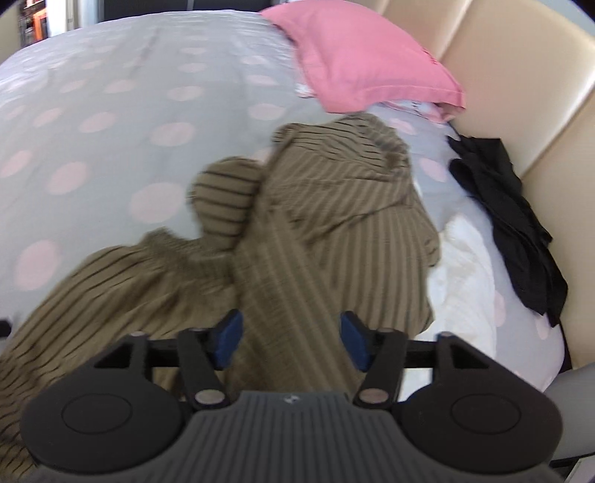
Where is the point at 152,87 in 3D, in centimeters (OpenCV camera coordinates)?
(-29.5, -33.2, 43.6)

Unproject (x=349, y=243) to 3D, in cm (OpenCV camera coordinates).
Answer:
(4.0, -0.5, 21.3)

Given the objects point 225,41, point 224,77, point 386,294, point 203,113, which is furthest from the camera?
point 225,41

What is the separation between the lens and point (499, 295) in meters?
0.359

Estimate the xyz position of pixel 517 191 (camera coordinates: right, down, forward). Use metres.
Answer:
(0.450, -0.121, 0.426)

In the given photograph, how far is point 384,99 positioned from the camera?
0.547 metres

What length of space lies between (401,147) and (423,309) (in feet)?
0.731

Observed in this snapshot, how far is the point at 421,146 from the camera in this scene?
1.718 ft

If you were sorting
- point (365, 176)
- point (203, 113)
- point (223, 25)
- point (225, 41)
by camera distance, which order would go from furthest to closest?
point (223, 25)
point (225, 41)
point (203, 113)
point (365, 176)

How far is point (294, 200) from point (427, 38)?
83.1cm

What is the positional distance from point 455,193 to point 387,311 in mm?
392

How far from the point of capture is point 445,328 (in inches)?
10.74

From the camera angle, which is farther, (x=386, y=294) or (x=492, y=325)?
(x=492, y=325)

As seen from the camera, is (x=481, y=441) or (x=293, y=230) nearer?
(x=481, y=441)

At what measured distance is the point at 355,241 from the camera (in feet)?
0.704

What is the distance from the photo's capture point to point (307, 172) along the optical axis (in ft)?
0.900

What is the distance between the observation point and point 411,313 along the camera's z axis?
19.4 cm

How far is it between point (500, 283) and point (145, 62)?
89.6cm

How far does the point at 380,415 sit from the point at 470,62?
0.831m

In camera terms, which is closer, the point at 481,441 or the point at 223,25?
the point at 481,441

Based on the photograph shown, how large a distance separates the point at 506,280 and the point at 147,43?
3.518 ft

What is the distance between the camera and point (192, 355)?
7.4 centimetres

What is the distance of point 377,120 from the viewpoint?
35.3 centimetres
